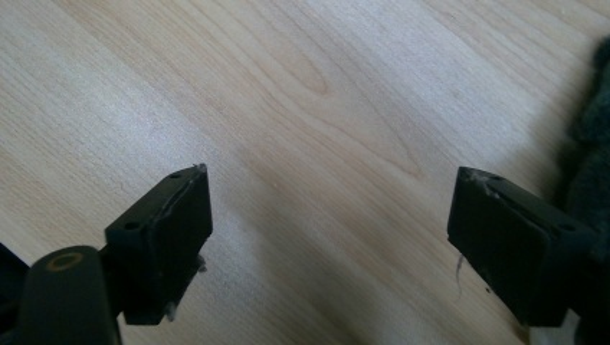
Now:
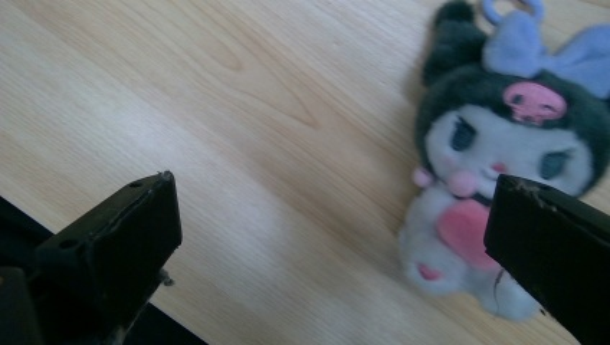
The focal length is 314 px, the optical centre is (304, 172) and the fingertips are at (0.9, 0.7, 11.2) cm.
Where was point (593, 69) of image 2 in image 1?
out of view
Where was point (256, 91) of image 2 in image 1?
[345, 123]
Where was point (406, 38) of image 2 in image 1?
[552, 72]
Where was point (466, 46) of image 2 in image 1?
out of view
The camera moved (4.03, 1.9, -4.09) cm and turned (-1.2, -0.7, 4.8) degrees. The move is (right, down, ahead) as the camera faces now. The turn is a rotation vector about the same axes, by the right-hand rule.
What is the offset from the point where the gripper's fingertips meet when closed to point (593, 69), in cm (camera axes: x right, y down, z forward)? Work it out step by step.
Match in image 1: out of view, so can't triangulate
Estimated depth: about 11.8 cm
Right of the camera = (x - centre x) * depth / focal length = (593 - 304) * 11.8 / 314 = 10.9 cm
Down from the camera = (y - centre y) * depth / focal length = (69 - 172) * 11.8 / 314 = -3.9 cm
From the fingertips = (right, down, depth) - fingertips = (10.9, -3.9, 11.8) - (0.9, 0.7, 11.2) = (10.0, -4.6, 0.6) cm
Would closing now pinch that exact spot? no
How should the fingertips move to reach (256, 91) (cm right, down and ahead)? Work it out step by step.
Match in image 1: (345, 123)
Lens distortion: small
With the camera's turn undone = (345, 123) rotated by (1.2, 0.7, -4.8) degrees = (345, 113)
Disparity in x = 345 - 256 = 89 px
Pixels from centre = 345 - 304 = 41 px
Depth = (focal length * move right - pixels from centre * move ahead) / disparity = (314 * 4.03 - 41 * (-4.09)) / 89 = (1265.42 - (-167.69)) / 89 = 1433.11 / 89 = 16.1 cm
Right of the camera = (x - centre x) * depth / focal length = (256 - 304) * 16.1 / 314 = -2.5 cm
Down from the camera = (y - centre y) * depth / focal length = (91 - 172) * 16.1 / 314 = -4.2 cm
From the fingertips = (right, down, depth) - fingertips = (-2.5, -4.2, 16.1) - (0.9, 0.7, 11.2) = (-3.4, -4.9, 4.9) cm
Would closing now pinch that exact spot? no
